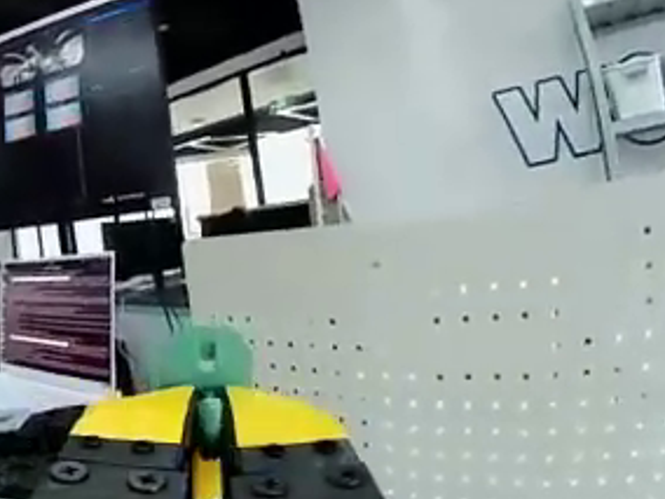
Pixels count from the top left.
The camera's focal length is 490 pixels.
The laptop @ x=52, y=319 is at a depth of 78.6 centimetres.
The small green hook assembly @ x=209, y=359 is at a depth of 12.7 centimetres.
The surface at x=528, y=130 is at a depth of 264.1 centimetres.
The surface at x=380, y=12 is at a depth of 276.9 centimetres.
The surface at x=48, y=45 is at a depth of 64.9 centimetres.
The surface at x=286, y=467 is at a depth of 7.8 centimetres.
